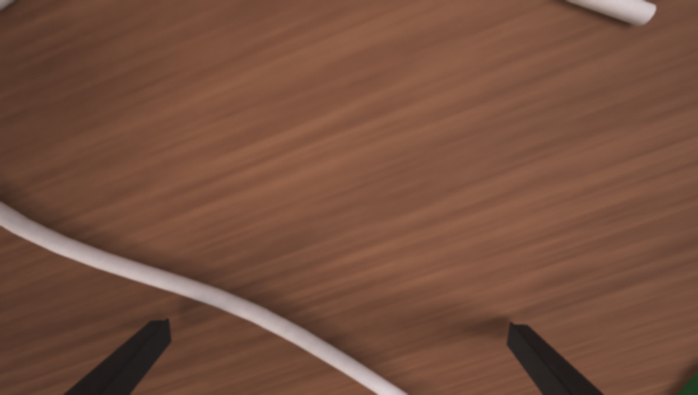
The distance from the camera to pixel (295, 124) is 9.4cm.
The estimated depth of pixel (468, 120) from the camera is 9.4cm.
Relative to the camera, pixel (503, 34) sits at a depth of 8.9cm.
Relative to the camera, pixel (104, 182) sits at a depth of 9.7cm.
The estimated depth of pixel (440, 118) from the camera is 9.3cm.
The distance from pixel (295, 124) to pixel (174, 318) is 7.4cm.
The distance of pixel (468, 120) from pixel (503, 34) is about 2.4cm.
